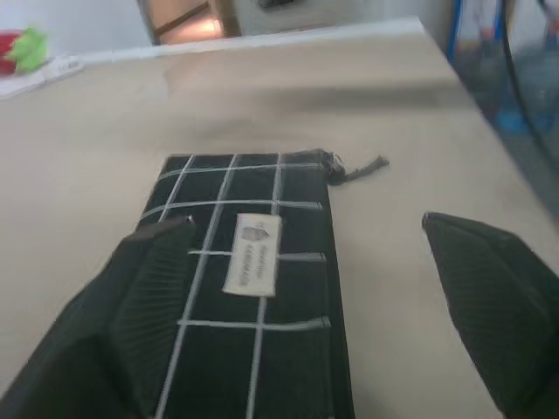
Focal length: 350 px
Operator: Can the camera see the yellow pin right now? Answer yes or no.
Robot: No
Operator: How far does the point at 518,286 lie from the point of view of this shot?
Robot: About 63 millimeters
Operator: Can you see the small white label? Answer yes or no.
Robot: Yes
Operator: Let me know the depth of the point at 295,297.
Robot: About 151 millimeters
